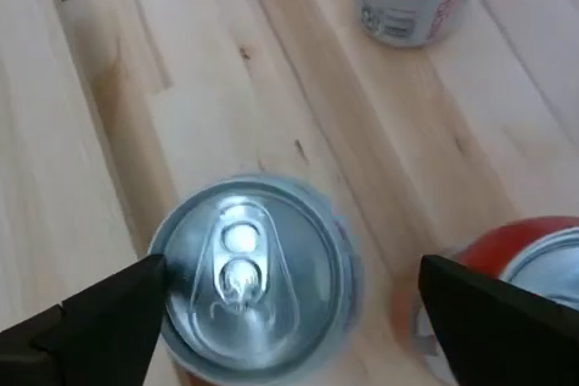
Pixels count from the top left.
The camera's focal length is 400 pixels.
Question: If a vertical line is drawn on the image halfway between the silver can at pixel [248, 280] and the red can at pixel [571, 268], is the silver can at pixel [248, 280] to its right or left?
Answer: Left.

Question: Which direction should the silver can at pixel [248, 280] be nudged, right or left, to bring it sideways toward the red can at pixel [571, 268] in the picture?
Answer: Right.

